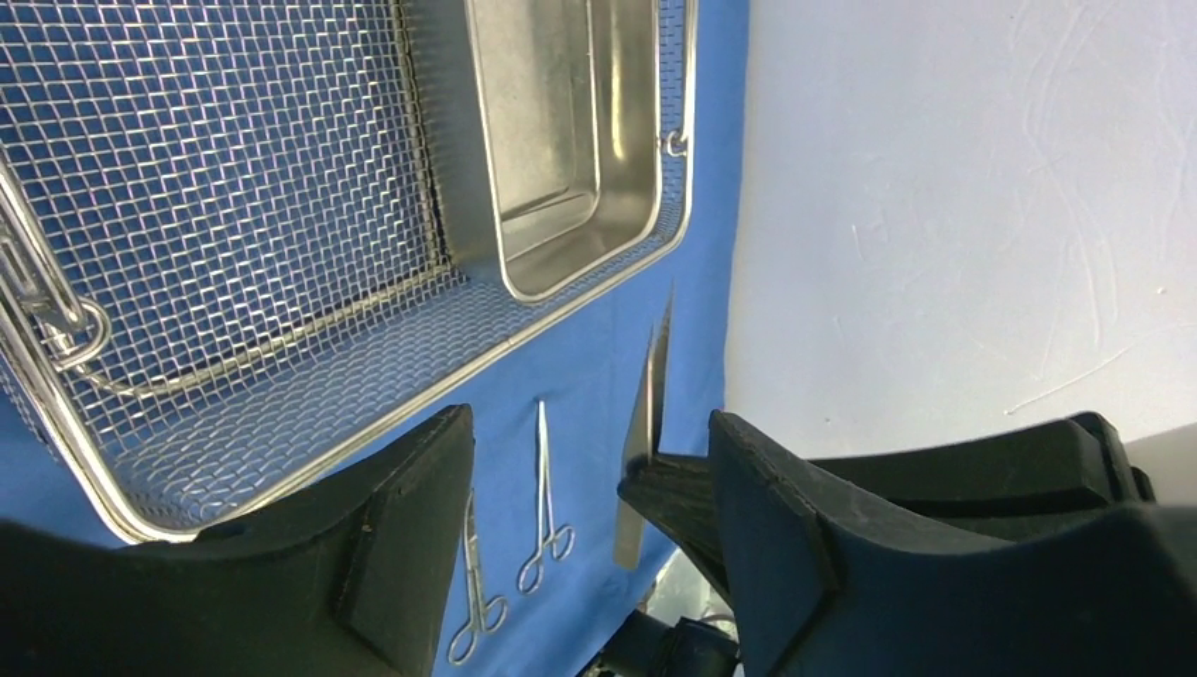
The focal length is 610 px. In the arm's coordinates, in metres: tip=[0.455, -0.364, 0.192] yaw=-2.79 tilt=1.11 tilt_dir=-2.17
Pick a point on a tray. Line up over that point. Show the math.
Tray: pixel (565, 127)
Where the gripper would land: (229, 319)
Gap right in the picture ≈ 0.211 m
Gap up in the picture ≈ 0.069 m
Picture right, in the arm's axes = (cos(yaw), sin(yaw)) = (cos(-2.79), sin(-2.79)) = (-0.939, -0.344)
Picture up, in the arm's axes = (-sin(yaw), cos(yaw)) = (0.344, -0.939)
Move = gap right * picture right + gap up * picture up = 0.211 * (-0.939, -0.344) + 0.069 * (0.344, -0.939) = (-0.174, -0.137) m
Target = tip + move = (0.455, -0.364) + (-0.174, -0.137) = (0.281, -0.501) m
Length of the move = sqrt((-0.174)^2 + (-0.137)^2) = 0.221 m
Lined up before the move (within 0.02 m)? 0.221 >= 0.02, so no
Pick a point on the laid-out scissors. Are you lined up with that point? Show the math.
Laid-out scissors: pixel (544, 487)
Where the gripper would land: (229, 319)
Gap right in the picture ≈ 0.202 m
Gap up in the picture ≈ -0.184 m
Picture right, in the arm's axes = (cos(yaw), sin(yaw)) = (cos(-2.79), sin(-2.79)) = (-0.939, -0.344)
Picture up, in the arm's axes = (-sin(yaw), cos(yaw)) = (0.344, -0.939)
Move = gap right * picture right + gap up * picture up = 0.202 * (-0.939, -0.344) + (-0.184) * (0.344, -0.939) = (-0.253, 0.103) m
Target = tip + move = (0.455, -0.364) + (-0.253, 0.103) = (0.202, -0.261) m
Length of the move = sqrt((-0.253)^2 + 0.103^2) = 0.273 m
Lined up (within 0.02 m)? 0.273 >= 0.02, so no
